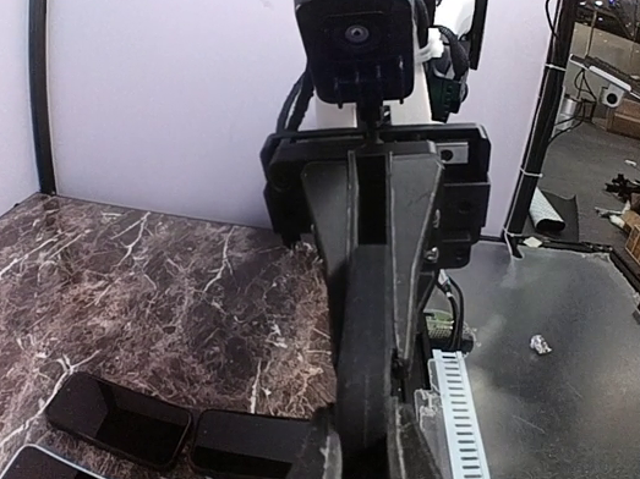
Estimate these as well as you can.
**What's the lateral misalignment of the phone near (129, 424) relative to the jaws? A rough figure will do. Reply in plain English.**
Close to 22 centimeters left.

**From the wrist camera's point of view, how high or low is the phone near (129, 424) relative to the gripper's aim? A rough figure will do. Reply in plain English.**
The phone near (129, 424) is 24 centimeters down.

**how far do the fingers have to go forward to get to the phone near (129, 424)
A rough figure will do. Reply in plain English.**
Approximately 15 centimeters.

